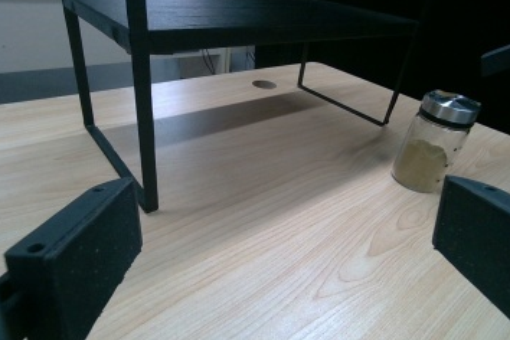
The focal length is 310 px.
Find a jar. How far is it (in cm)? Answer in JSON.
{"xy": [435, 141], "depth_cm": 42.2}
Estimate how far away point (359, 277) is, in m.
0.331
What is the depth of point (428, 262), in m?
0.358
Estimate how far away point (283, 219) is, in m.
0.398
